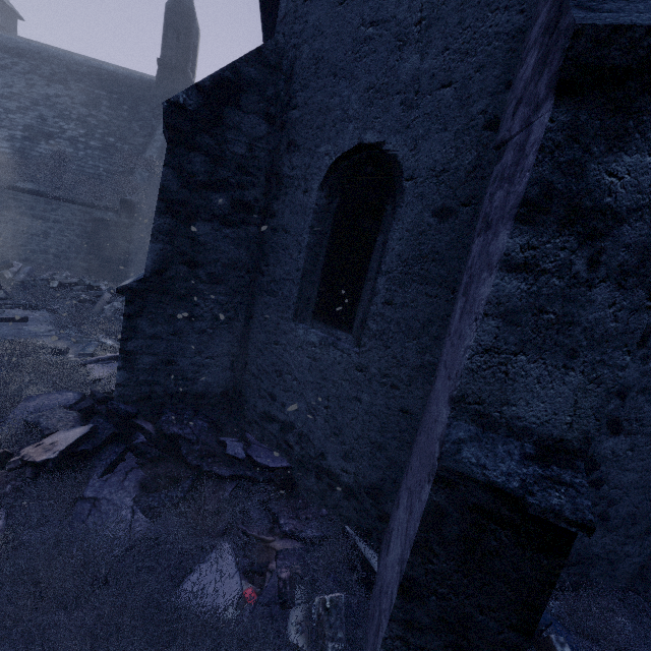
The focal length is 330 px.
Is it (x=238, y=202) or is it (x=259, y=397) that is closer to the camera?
(x=238, y=202)

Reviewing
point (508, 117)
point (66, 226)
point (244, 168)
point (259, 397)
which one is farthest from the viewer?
point (66, 226)

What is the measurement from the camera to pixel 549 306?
1.47 metres

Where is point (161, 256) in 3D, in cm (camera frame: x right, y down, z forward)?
(-181, -76, 359)

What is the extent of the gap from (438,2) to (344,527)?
4759mm

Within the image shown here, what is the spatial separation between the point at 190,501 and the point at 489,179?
388cm

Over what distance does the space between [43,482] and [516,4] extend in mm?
5637

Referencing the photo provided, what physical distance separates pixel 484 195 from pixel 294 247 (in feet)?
6.69

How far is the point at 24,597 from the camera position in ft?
6.84

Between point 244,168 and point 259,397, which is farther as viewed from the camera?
point 259,397

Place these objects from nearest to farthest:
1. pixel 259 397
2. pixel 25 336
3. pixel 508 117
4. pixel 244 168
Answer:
pixel 508 117
pixel 244 168
pixel 259 397
pixel 25 336

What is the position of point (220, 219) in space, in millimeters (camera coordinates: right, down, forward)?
(-1208, -1220, 3736)

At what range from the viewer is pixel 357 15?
3100 millimetres

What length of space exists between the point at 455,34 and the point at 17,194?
14.1 meters

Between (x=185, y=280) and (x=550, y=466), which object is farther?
(x=185, y=280)

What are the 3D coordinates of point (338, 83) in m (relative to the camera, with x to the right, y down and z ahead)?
(0.13, -2.43, 3.27)

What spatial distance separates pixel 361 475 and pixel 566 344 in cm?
236

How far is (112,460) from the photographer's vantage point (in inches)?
126

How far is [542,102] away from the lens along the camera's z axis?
1.50m

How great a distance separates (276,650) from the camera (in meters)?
2.32

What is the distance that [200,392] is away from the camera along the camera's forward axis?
13.9 ft

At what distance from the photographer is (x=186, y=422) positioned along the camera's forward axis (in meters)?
3.78

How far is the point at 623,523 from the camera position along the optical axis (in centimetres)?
314
